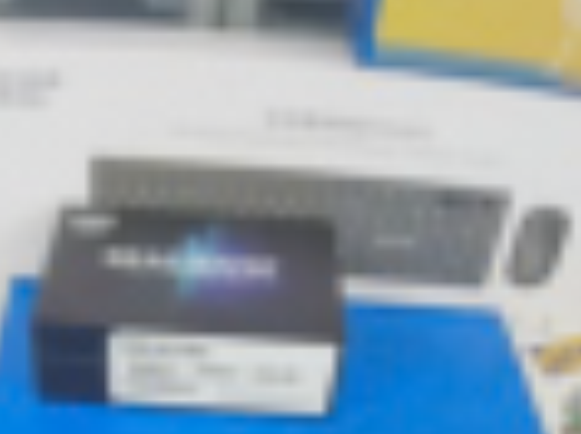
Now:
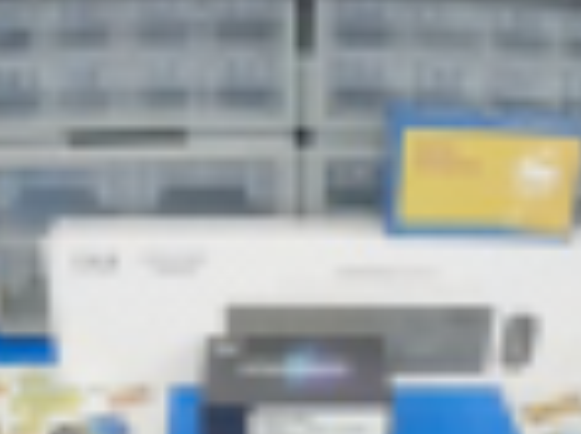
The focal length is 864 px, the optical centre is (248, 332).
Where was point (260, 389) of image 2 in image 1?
[135, 296]
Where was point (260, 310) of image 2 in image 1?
[144, 168]
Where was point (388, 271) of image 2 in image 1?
[352, 122]
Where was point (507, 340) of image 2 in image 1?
[520, 244]
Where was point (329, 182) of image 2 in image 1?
out of view
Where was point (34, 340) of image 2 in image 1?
out of view
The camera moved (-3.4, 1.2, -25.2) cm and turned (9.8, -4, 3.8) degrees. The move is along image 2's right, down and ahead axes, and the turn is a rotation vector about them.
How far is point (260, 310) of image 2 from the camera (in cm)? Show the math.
In image 1: (144, 168)
Lens distortion: small
With the camera's turn undone = (144, 168) rotated by (-9.8, 4, -3.8) degrees = (201, 323)
Parallax in x = 201 - 260 = -59 px
Pixels from centre = 201 - 248 = -47 px
Depth = (focal length × move right - pixels from centre × move ahead) / parallax = (864 × (-3.4) - (-47) × (-25.2)) / (-59) = (-2937.6 - 1184.4) / (-59) = -4122 / (-59) = 69.9 cm
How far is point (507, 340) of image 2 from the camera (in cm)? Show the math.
In image 1: (520, 244)
Lens distortion: too large to triangulate
Depth ≈ 71.5 cm
